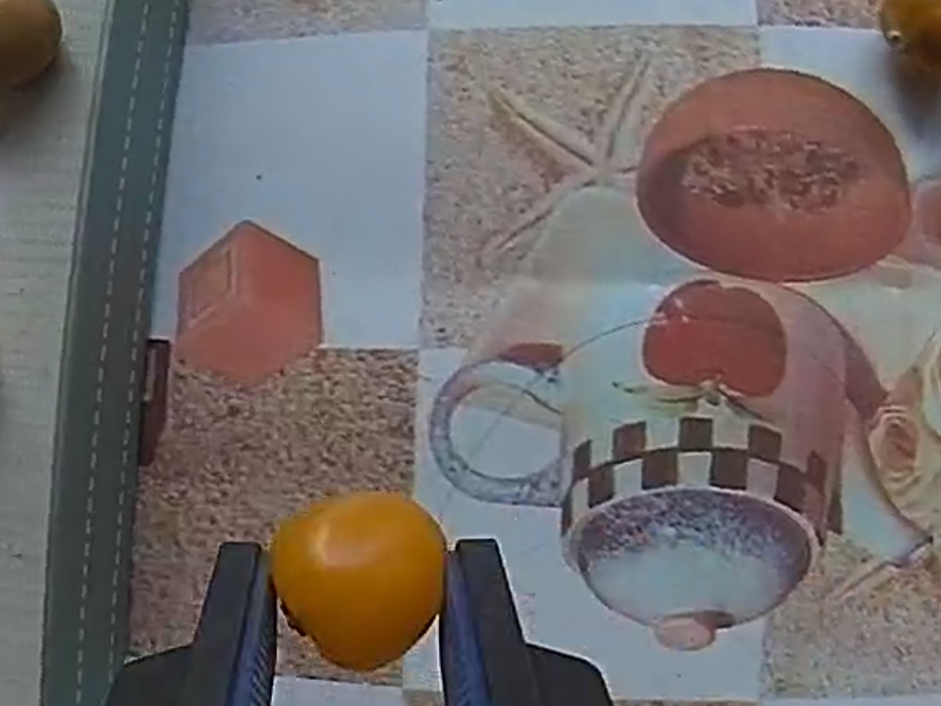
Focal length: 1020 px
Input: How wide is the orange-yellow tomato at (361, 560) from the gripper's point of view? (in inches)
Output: roughly 0.8in
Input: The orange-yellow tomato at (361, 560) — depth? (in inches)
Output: roughly 4.5in
